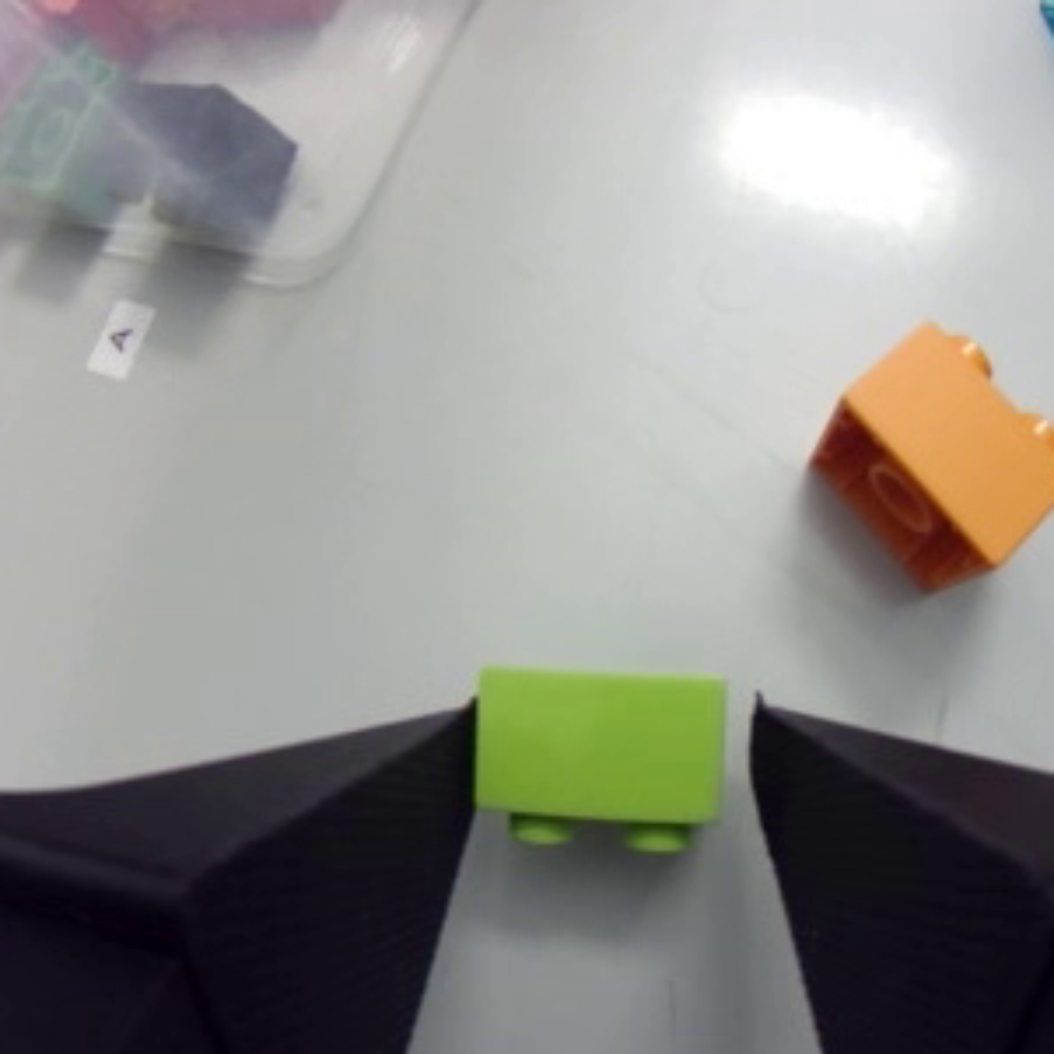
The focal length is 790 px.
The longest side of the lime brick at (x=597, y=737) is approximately 3.0 centimeters.
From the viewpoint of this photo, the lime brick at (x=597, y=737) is 9.1 centimeters away.
